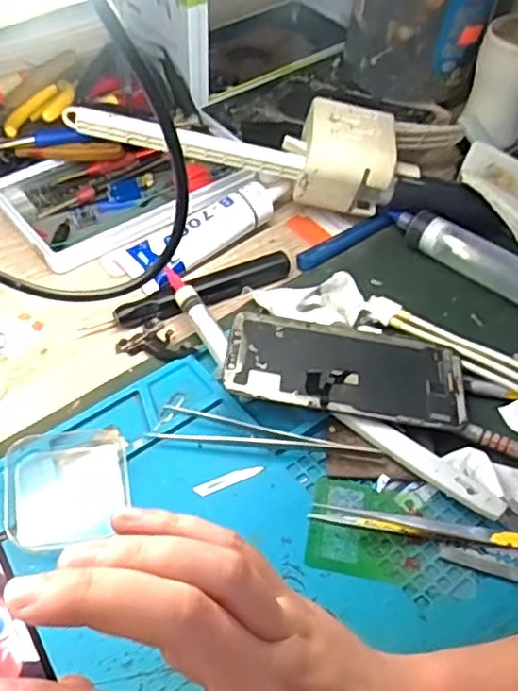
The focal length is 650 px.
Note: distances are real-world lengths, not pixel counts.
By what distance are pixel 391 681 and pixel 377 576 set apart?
9.0 centimetres

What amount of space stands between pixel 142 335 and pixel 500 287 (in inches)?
9.50

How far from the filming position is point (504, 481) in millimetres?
355

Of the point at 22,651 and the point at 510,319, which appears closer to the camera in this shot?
the point at 22,651

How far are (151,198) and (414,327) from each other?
0.226m

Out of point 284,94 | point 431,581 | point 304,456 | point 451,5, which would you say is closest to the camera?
point 431,581

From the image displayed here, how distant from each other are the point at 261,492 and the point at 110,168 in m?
0.300

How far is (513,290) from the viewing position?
44.8 cm

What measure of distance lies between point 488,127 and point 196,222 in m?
0.258

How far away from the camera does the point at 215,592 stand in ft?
0.619

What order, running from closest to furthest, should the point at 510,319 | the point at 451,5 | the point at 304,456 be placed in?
1. the point at 304,456
2. the point at 510,319
3. the point at 451,5

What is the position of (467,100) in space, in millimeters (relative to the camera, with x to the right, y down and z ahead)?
(168, -195, 571)

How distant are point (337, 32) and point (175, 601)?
2.022 ft

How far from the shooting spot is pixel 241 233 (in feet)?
1.556

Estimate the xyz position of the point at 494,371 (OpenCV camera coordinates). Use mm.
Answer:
(141, 17, 401)

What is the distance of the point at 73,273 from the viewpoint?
1.496ft

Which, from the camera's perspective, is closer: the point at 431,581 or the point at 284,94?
the point at 431,581

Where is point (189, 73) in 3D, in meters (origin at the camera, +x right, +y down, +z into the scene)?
(-0.057, -0.213, 0.546)

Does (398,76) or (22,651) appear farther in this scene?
(398,76)

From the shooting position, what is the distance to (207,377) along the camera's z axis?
39.0 cm

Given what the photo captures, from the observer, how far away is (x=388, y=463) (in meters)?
0.358

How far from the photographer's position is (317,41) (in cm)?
66.0

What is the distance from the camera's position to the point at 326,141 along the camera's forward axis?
45.9cm
